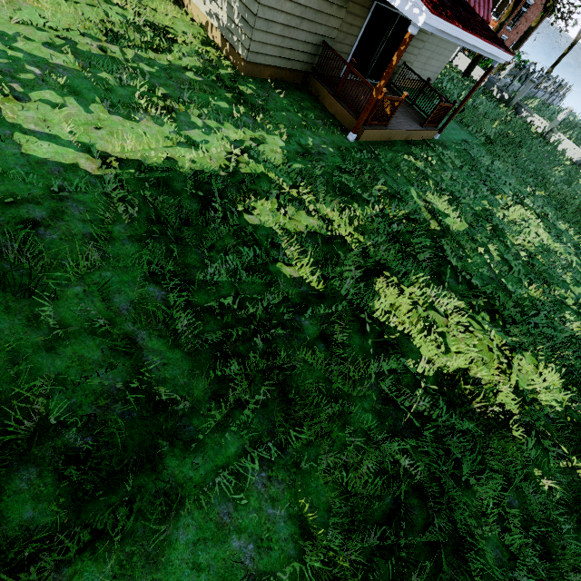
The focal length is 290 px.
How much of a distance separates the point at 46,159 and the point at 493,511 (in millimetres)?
8193

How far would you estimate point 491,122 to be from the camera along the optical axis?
16891mm

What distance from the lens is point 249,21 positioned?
24.8ft

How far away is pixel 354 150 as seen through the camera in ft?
28.1

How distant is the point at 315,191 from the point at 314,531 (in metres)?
5.99

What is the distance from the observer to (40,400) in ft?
9.16

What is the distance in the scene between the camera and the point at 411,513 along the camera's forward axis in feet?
11.8

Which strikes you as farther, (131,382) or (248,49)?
(248,49)

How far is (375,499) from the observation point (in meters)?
3.52

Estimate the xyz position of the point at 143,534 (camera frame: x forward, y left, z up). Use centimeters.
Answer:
(260, 131, -218)

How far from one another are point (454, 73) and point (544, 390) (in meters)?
24.3

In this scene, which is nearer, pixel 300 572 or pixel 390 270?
pixel 300 572

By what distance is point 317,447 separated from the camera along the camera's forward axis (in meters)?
3.60

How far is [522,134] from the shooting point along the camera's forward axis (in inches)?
745

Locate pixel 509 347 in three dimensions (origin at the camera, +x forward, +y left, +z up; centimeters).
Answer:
(620, -468, -121)

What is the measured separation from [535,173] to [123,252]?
1956 centimetres

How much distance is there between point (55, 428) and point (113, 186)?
340 cm

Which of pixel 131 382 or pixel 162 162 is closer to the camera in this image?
pixel 131 382

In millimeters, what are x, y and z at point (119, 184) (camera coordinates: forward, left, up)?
(4602, 2711, 1675)

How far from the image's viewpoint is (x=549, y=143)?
19.6 m

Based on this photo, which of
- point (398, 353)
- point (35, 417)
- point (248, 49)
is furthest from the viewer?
point (248, 49)

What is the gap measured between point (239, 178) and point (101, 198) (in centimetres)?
249

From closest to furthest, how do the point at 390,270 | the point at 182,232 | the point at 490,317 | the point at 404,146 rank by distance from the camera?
the point at 182,232 < the point at 390,270 < the point at 490,317 < the point at 404,146
